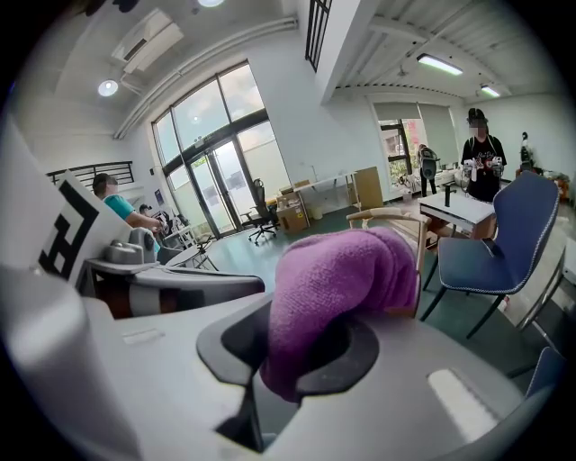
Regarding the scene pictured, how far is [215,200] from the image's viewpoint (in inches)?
133.51

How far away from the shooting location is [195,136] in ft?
8.97

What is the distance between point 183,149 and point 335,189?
13.562 feet

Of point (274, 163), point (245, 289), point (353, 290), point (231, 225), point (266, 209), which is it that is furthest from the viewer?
point (231, 225)

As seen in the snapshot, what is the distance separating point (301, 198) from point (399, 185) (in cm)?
255.9

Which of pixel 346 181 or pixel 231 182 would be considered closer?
pixel 346 181

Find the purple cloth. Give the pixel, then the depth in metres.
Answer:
[341, 270], 0.063 metres

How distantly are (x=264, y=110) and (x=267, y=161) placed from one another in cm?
124.6

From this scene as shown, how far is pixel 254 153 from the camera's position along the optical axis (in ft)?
9.63

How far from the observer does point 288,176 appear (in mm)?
2841

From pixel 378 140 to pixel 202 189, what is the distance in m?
4.58

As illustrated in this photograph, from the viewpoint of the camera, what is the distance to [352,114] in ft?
7.52

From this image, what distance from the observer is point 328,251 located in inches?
2.86

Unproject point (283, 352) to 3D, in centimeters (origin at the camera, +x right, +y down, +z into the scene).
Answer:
(-0.4, 7.0, 6.2)

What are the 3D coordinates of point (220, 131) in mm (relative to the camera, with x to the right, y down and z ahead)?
(-1737, -2437, 2707)

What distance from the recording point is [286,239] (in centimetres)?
237.5

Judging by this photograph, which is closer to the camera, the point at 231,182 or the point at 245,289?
the point at 245,289

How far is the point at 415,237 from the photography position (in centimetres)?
127.9
